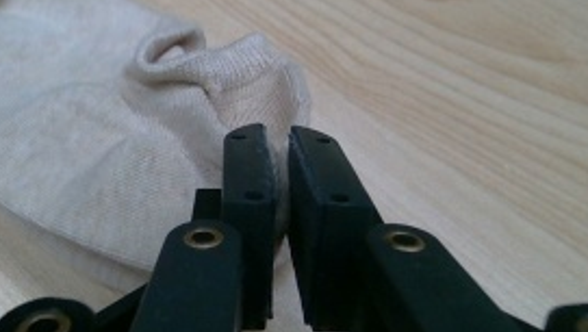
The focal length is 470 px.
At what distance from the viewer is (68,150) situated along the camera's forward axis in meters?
0.110

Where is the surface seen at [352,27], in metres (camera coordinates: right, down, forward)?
(0.023, -0.057, 0.194)

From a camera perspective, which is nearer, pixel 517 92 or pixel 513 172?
pixel 513 172

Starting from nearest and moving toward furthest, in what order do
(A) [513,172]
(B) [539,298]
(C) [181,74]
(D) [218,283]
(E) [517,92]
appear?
(D) [218,283], (C) [181,74], (B) [539,298], (A) [513,172], (E) [517,92]

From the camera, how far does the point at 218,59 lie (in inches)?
4.47

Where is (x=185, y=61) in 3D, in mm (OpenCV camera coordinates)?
(-27, -25, 112)

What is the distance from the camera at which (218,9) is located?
0.616ft

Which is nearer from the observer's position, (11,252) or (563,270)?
(11,252)

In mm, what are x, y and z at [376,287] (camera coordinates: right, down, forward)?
(11, 17, 69)

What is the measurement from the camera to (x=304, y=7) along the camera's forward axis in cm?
19.5

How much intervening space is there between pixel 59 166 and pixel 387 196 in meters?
0.098

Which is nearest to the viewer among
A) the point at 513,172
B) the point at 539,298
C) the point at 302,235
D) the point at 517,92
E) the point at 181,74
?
the point at 302,235

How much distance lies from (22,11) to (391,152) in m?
0.130

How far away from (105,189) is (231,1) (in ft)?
0.393

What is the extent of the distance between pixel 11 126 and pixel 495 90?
0.167 m

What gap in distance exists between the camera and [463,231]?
15.3 centimetres

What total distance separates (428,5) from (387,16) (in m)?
0.021

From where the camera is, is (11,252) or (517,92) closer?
(11,252)

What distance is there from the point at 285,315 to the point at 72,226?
0.206 ft

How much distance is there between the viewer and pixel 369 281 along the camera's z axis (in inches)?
2.80

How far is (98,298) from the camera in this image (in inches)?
4.19

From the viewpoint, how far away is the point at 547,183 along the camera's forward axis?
16.8 centimetres

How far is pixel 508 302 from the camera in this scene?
0.143 m
